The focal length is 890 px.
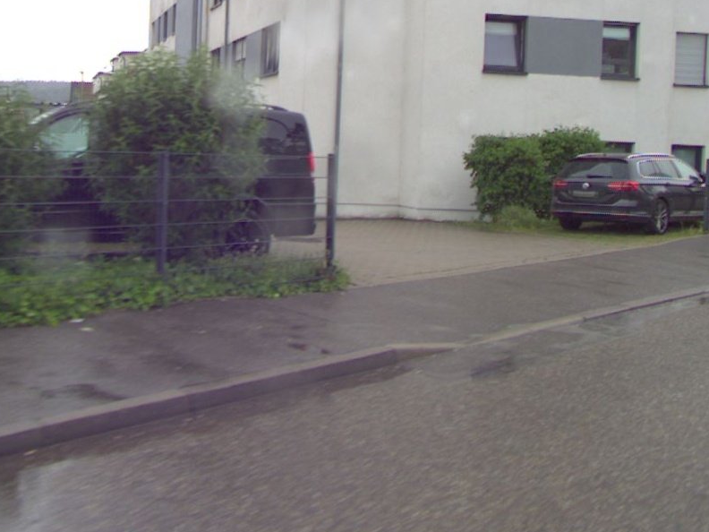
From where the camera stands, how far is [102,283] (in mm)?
7209

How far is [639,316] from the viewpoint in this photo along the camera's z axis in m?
9.32

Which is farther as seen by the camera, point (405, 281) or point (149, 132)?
point (405, 281)

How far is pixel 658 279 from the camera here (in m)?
11.6

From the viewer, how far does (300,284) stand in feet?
30.0

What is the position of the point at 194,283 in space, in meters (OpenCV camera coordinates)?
(-1.42, 0.16, 7.95)

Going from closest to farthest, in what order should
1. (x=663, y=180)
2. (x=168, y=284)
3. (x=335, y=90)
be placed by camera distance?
(x=168, y=284)
(x=663, y=180)
(x=335, y=90)

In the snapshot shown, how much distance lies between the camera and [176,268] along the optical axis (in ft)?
26.7

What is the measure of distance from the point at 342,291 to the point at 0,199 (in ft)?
11.5

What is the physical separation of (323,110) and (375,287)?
12809 millimetres

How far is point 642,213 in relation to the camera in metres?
17.6

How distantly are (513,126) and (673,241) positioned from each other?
24.3 ft

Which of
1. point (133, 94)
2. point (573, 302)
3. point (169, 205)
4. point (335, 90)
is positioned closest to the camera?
point (133, 94)

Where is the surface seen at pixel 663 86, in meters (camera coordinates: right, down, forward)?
(7.35, -4.31, 23.77)

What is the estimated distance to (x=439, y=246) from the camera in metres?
14.5

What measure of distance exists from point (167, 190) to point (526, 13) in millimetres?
16493

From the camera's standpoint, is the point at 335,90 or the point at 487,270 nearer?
the point at 487,270

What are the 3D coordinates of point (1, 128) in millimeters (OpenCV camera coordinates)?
(-3056, -1125, 7306)

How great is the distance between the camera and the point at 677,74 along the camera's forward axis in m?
23.8

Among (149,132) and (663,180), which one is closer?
(149,132)

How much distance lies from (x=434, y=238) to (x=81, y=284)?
10.2 meters

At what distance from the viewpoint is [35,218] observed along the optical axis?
843 cm

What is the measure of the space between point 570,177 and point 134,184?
11291mm
